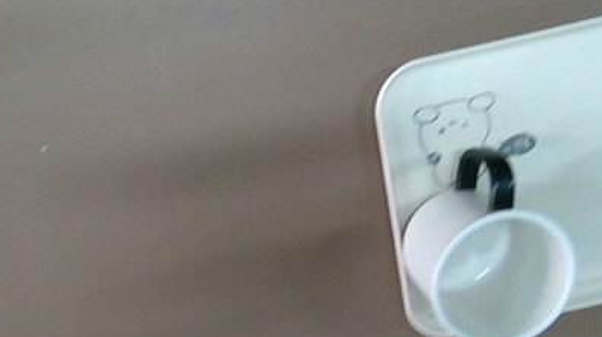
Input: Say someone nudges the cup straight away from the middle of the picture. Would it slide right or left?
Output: right
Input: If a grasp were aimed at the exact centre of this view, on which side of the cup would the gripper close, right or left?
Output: left
